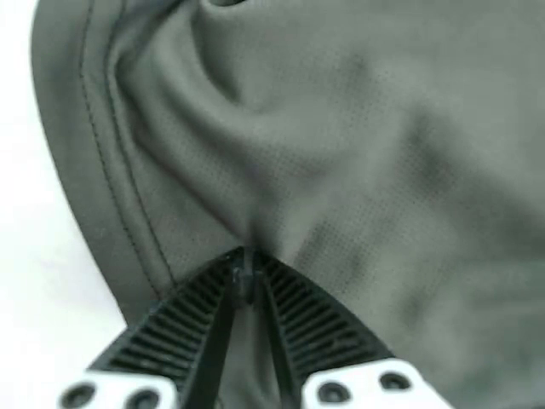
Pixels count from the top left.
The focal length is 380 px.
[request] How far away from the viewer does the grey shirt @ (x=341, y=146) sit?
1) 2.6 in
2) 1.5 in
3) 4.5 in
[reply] 3)
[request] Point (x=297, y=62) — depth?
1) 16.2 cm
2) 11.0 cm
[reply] 2)
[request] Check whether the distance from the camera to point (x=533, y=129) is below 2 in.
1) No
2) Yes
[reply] 1)
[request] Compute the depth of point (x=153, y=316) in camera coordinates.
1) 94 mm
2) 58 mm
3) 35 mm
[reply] 1)
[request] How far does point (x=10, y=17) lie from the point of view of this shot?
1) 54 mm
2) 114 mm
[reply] 2)
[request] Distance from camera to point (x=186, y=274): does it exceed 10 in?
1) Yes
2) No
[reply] 2)
